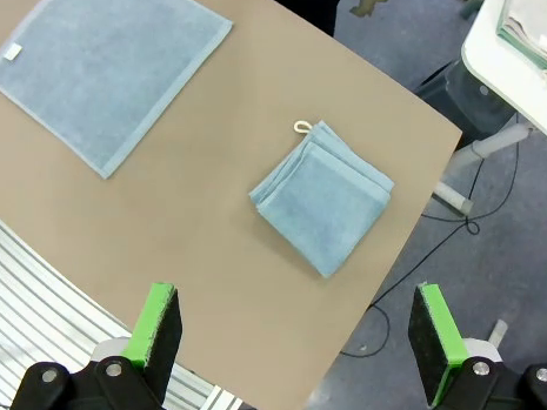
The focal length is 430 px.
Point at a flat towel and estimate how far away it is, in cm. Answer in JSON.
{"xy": [104, 55], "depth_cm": 66.8}
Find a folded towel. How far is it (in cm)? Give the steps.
Location: (321, 194)
Opposite edges: (284, 159), (364, 235)
Apparent size = √((364 - 284)² + (235 - 159)²) = 110 px
True size ≈ 17.2 cm
Depth = focal length · true size / apparent size = 430 · 17.2 / 110 = 67.2 cm
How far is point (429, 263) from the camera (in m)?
1.615
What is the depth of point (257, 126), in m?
0.689
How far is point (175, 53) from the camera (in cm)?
69.0
